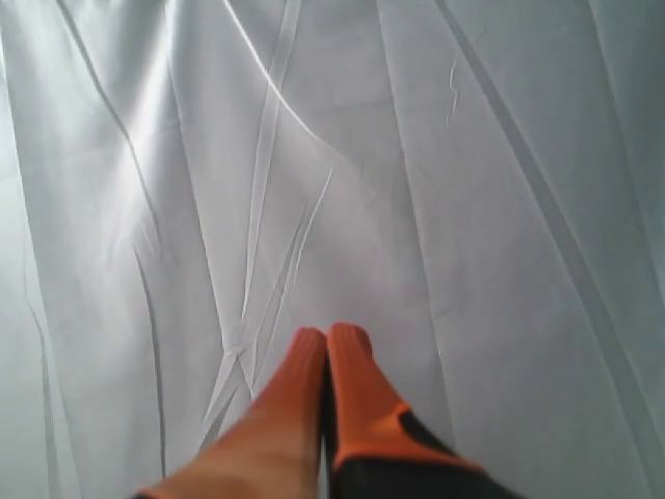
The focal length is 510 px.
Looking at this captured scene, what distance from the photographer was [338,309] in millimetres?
641

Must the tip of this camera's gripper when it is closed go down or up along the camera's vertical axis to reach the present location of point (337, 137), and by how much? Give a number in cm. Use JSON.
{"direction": "up", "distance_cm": 14.6}

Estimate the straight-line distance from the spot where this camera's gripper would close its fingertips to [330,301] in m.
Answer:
0.526

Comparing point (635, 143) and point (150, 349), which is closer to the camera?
point (635, 143)

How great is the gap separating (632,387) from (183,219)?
1.893ft

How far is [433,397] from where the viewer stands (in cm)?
62.1

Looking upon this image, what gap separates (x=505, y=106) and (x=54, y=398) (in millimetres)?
697

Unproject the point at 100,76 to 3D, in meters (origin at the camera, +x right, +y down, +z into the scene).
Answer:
(-0.311, -0.205, 0.697)

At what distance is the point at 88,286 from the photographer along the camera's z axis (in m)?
0.697

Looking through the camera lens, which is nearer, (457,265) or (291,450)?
(291,450)

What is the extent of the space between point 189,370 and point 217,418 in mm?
71

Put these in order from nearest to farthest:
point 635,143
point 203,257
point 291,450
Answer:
point 291,450 < point 635,143 < point 203,257

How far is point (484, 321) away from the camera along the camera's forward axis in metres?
0.612

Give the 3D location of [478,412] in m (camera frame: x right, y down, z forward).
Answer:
(0.175, 0.218, 0.612)

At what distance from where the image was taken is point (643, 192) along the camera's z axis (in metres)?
0.587

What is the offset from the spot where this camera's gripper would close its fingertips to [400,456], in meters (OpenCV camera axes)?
(0.010, -0.002, -0.052)

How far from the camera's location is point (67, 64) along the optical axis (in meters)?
0.701

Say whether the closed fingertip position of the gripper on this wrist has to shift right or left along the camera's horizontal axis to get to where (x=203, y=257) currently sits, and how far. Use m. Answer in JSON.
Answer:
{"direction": "left", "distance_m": 0.167}

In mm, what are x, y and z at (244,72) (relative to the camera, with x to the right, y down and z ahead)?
(-111, -201, 663)

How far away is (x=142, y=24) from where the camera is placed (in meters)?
0.685

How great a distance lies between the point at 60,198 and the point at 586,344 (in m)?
0.693

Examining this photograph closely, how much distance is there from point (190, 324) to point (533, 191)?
1.511ft

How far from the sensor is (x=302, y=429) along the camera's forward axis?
75mm

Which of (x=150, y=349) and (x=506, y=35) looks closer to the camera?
(x=506, y=35)

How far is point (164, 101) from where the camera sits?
683 millimetres

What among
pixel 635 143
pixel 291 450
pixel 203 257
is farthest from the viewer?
pixel 203 257

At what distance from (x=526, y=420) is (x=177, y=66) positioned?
24.38 inches
